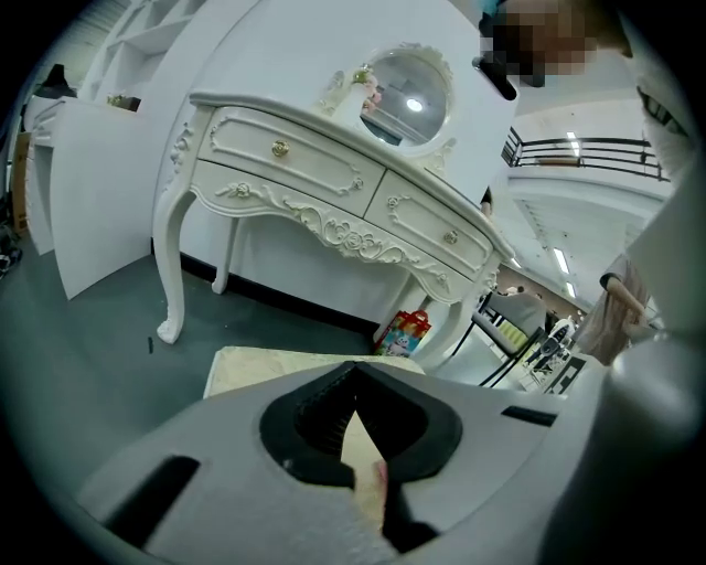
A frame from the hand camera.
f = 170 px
Is it the spot at pixel (223, 336) or the white dressing table at (331, 188) that's closer to the camera? The white dressing table at (331, 188)
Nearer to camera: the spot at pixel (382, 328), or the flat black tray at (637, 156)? I can't tell, because I don't see any flat black tray.
